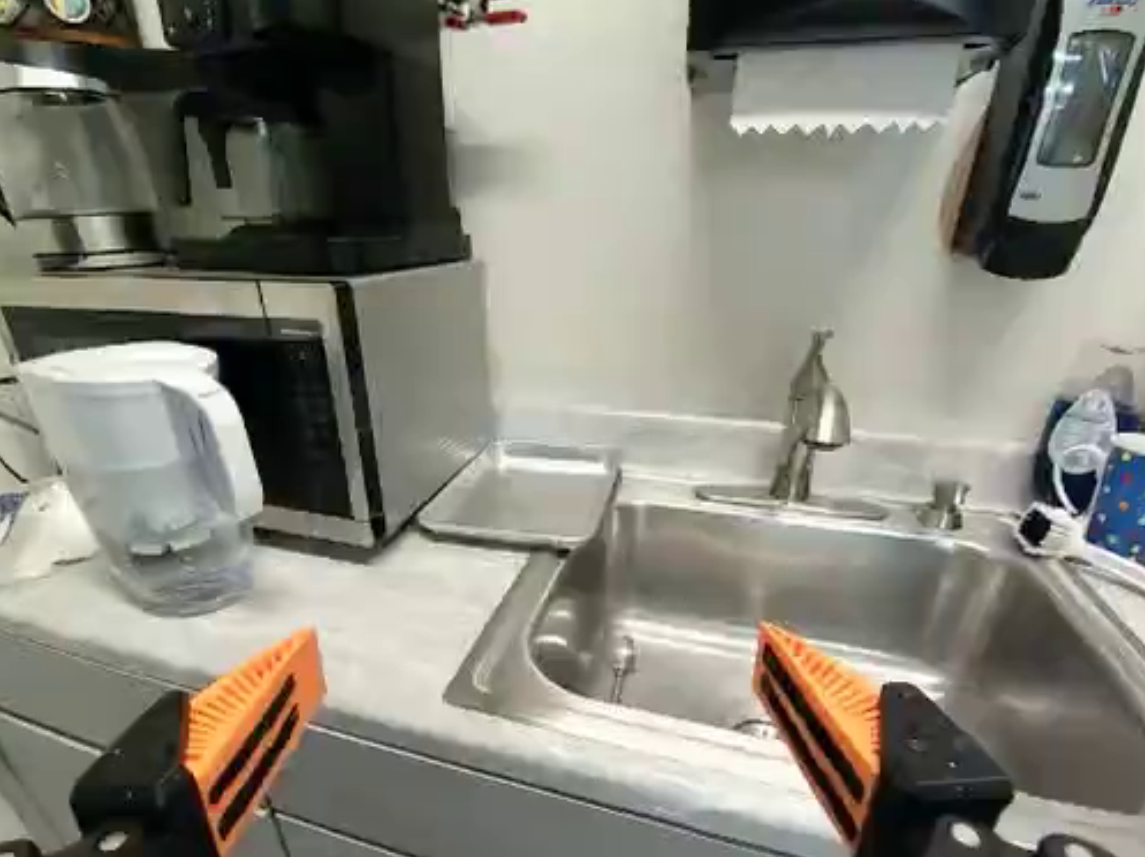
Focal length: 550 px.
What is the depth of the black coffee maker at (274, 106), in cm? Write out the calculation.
Real size ≈ 28.8 cm
Edges: (175, 112), (440, 97)
Size in the image = √((440 - 175)² + (112 - 97)²) = 265 px
Depth = focal length × real size / size in the image = 550 × 28.8 / 265 = 59.8 cm
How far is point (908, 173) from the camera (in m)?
0.665
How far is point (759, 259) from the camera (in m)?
0.754
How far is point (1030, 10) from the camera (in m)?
0.437
